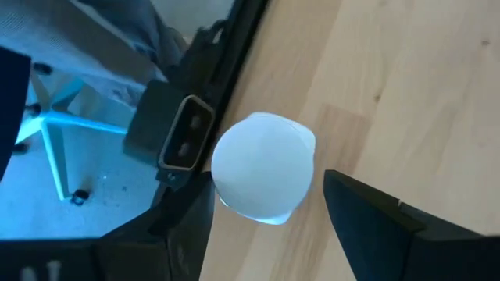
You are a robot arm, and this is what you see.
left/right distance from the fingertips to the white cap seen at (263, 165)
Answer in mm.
5 to the left
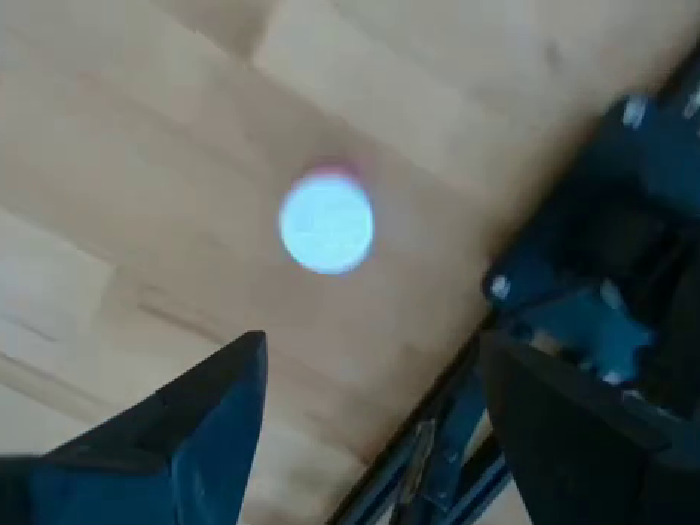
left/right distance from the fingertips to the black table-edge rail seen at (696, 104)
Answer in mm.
161 to the right
